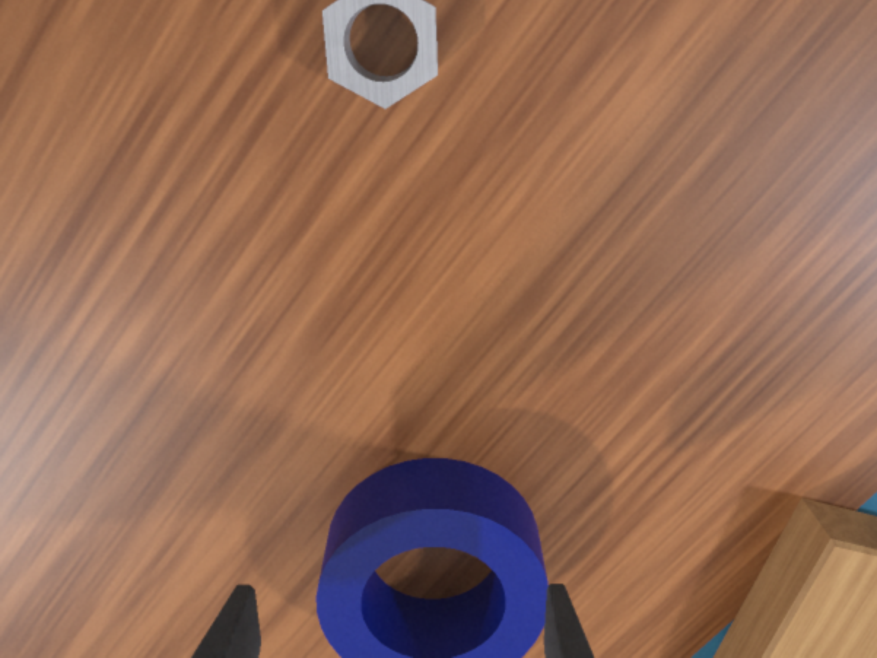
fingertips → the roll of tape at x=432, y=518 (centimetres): 2.0
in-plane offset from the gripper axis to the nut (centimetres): left by 0.8; up by 10.3
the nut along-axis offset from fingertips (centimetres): 2.4
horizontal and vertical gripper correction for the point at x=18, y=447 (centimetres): left by 8.7; up by 1.9
